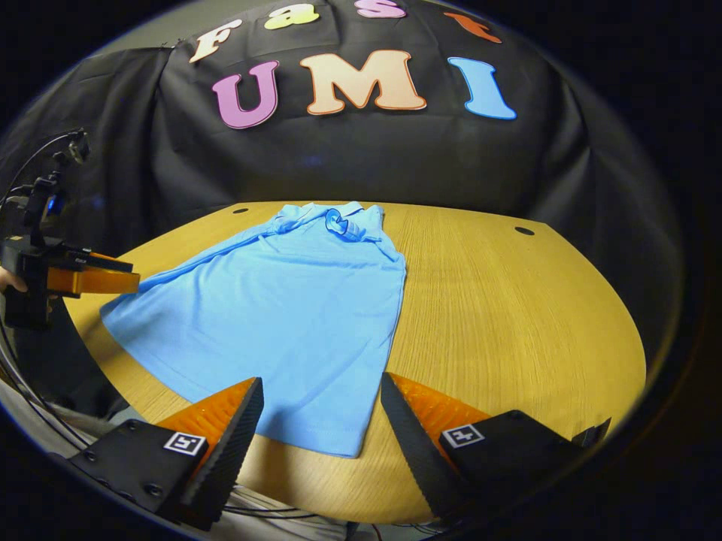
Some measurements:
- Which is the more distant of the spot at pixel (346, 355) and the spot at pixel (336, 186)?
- the spot at pixel (336, 186)
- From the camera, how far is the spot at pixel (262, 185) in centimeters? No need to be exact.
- approx. 74 centimetres
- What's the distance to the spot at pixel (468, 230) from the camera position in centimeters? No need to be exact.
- approx. 49 centimetres
